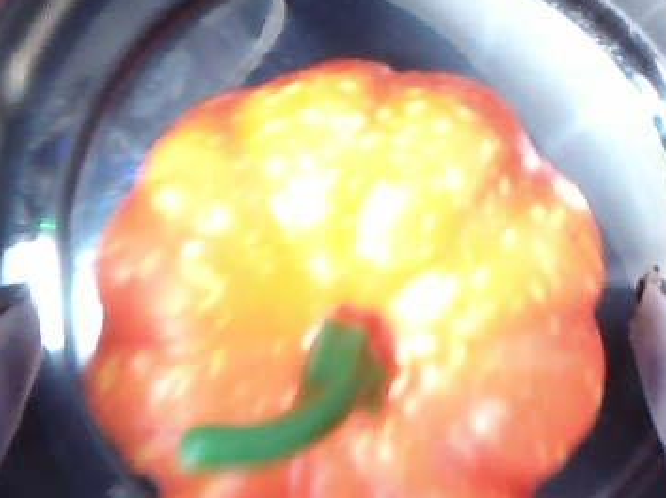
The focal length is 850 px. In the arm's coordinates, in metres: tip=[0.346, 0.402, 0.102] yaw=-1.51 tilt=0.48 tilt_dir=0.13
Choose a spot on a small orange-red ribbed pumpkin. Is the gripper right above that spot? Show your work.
Small orange-red ribbed pumpkin: at (356, 410)
Spot straight below the gripper: (339, 300)
Error right in the image ~ 0.002 m
Error up in the image ~ -0.010 m
Image right, in the arm's axes = (cos(yaw), sin(yaw)) = (cos(-1.51), sin(-1.51)) = (0.061, -0.998)
Image up, in the arm's axes = (-sin(yaw), cos(yaw)) = (0.998, 0.061)
Move = error right * image right + error up * image up = 0.002 * (0.061, -0.998) + (-0.010) * (0.998, 0.061) = (-0.010, -0.003) m
Target = tip + move = (0.346, 0.402) + (-0.010, -0.003) = (0.336, 0.399) m
Distance to move = sqrt((-0.010)**2 + (-0.003)**2) = 0.010 m
Lined up (within 0.02 m)? 0.010 < 0.02, so yes
